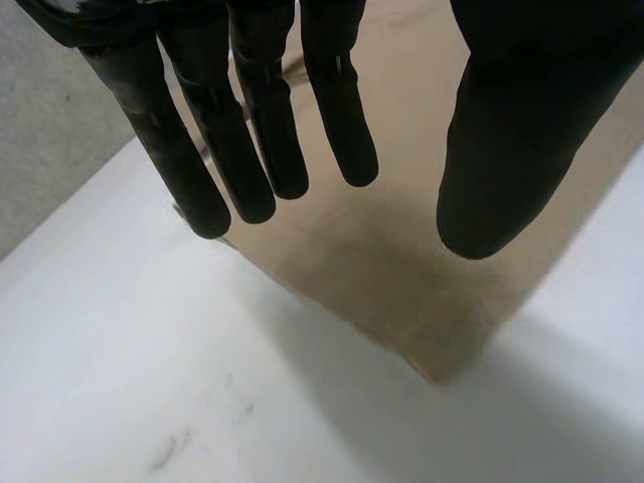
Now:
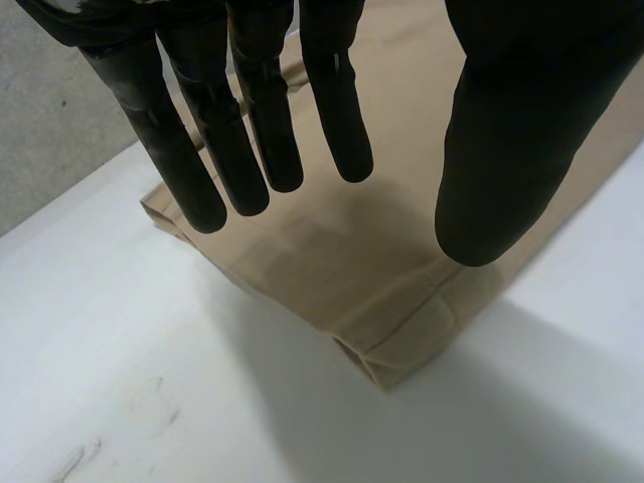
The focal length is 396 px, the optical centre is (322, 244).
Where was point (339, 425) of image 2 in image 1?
[391, 413]
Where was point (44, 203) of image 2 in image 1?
[63, 199]
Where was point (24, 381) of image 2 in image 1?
[102, 380]
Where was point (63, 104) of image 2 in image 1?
[68, 98]
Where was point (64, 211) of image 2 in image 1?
[88, 208]
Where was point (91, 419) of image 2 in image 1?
[173, 413]
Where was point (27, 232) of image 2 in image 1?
[55, 231]
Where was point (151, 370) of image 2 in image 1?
[218, 369]
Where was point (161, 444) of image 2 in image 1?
[242, 432]
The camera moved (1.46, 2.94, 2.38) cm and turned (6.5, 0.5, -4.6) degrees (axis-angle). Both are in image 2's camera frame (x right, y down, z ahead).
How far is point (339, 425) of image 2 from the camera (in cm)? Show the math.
In image 1: (391, 413)
Lens distortion: small
Corrected for the turn = (391, 413) rotated by (-6.5, -0.5, 4.6) degrees = (375, 474)
Shift in y = 474 - 425 = 49 px
Pixels from centre = 474 - 244 = 230 px
Depth = (focal length * move down - pixels from centre * move ahead) / shift = (396 * 2.94 - 230 * 2.38) / 49 = (1164.24 - 547.4) / 49 = 616.84 / 49 = 12.6 cm
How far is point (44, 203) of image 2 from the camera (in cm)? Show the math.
In image 1: (63, 199)
Lens distortion: small
Corrected for the turn = (63, 199) rotated by (-6.5, -0.5, 4.6) degrees = (63, 223)
Shift in y = 223 - 203 = 20 px
Pixels from centre = 223 - 244 = -21 px
Depth = (focal length * move down - pixels from centre * move ahead) / shift = (396 * 2.94 - (-21) * 2.38) / 20 = (1164.24 - (-49.98)) / 20 = 1214.22 / 20 = 60.7 cm
